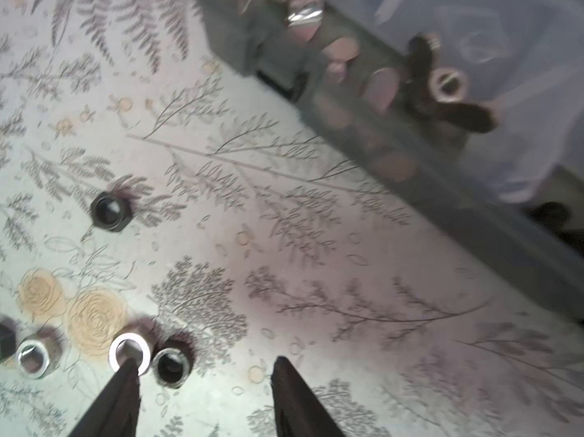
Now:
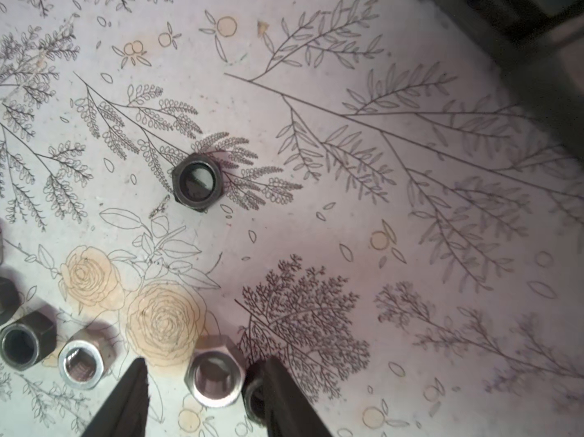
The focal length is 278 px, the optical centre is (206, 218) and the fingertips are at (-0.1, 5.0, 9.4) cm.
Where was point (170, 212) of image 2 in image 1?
[95, 235]
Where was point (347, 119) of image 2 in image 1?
[210, 157]
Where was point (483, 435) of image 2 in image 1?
[336, 376]
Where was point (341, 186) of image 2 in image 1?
[212, 203]
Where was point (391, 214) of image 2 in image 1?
[248, 219]
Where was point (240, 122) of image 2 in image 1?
[140, 167]
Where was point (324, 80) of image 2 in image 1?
[193, 133]
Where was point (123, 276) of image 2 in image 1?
[64, 288]
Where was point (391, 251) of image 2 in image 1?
[252, 245]
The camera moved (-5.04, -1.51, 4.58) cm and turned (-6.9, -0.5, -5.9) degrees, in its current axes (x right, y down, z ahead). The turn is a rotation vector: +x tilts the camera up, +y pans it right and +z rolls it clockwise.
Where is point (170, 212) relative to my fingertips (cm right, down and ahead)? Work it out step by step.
Match in image 1: (95, 235)
Lens distortion: small
Corrected for the turn = (95, 235) rotated by (6.9, 0.5, 5.9) degrees = (98, 190)
Shift in x = 98 - 170 = -72 px
Pixels from centre = 98 - 206 = -108 px
Depth = (focal length · move right - pixels from centre · move ahead) / shift = (278 · (-5.04) - (-108) · 4.58) / (-72) = (-1401.12 - (-494.64)) / (-72) = -906.48 / (-72) = 12.6 cm
Right of the camera = (x - centre x) · depth / focal length = (170 - 206) · 12.6 / 278 = -1.6 cm
Down from the camera = (y - centre y) · depth / focal length = (212 - 218) · 12.6 / 278 = -0.3 cm
From the fingertips = (right, down, depth) - fingertips = (-1.6, -0.3, 12.6) - (-0.1, 5.0, 9.4) = (-1.5, -5.3, 3.2) cm
Between the fingers? no
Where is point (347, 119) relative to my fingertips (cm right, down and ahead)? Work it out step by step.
Match in image 1: (210, 157)
Lens distortion: small
Corrected for the turn = (210, 157) rotated by (6.9, 0.5, 5.9) degrees = (221, 122)
Shift in x = 221 - 347 = -126 px
Pixels from centre = 221 - 206 = 15 px
Depth = (focal length · move right - pixels from centre · move ahead) / shift = (278 · (-5.04) - 15 · 4.58) / (-126) = (-1401.12 - 68.7) / (-126) = -1469.82 / (-126) = 11.7 cm
Right of the camera ≈ 5.9 cm
Down from the camera ≈ -3.9 cm
From the fingertips = (right, down, depth) - fingertips = (5.9, -3.9, 11.7) - (-0.1, 5.0, 9.4) = (6.0, -8.9, 2.3) cm
Between the fingers? no
